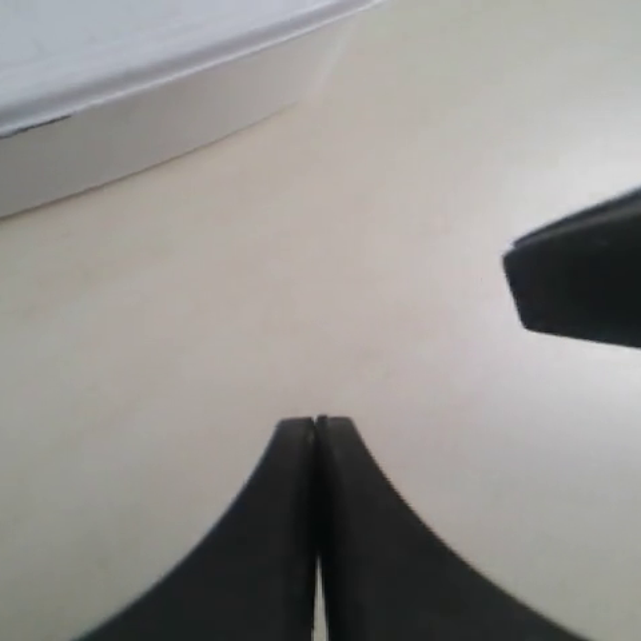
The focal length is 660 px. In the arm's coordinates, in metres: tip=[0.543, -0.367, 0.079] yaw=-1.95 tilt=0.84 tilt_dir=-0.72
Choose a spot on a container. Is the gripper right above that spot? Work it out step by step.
Container: at (84, 94)
Going straight down, the gripper lands at: (197, 517)
Gap right in the image ≈ -0.052 m
Gap up in the image ≈ 0.109 m
Image right, in the arm's axes = (cos(yaw), sin(yaw)) = (cos(-1.95), sin(-1.95)) = (-0.370, -0.929)
Image up, in the arm's axes = (-sin(yaw), cos(yaw)) = (0.929, -0.370)
Move = gap right · image right + gap up · image up = -0.052 · (-0.370, -0.929) + 0.109 · (0.929, -0.370) = (0.121, 0.008) m
Goal = tip + move = (0.543, -0.367) + (0.121, 0.008) = (0.664, -0.359) m
Length of the move = √(0.121² + 0.008²) = 0.121 m
Lined up (within 0.02 m)? 0.121 ≥ 0.02, so no
